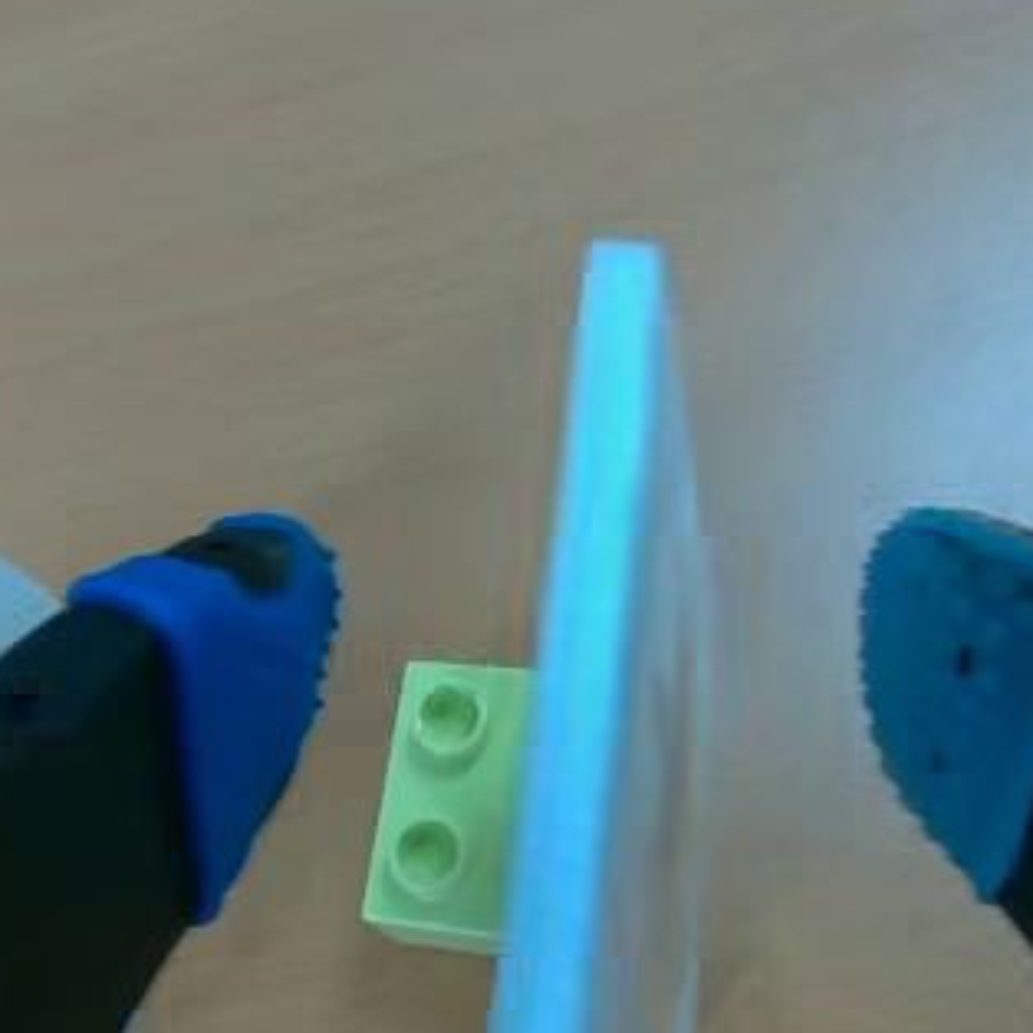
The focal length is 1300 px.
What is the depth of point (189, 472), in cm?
18.9
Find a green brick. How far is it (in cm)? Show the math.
Location: (449, 804)
Edges: (428, 946), (468, 666)
Size in pixels = √((468 - 428)² + (946 - 666)²) = 283 px
Physical size ≈ 3.4 cm
Depth = focal length × physical size / size in pixels = 1300 × 3.4 / 283 = 15.6 cm
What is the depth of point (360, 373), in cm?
19.2
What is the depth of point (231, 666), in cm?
11.6
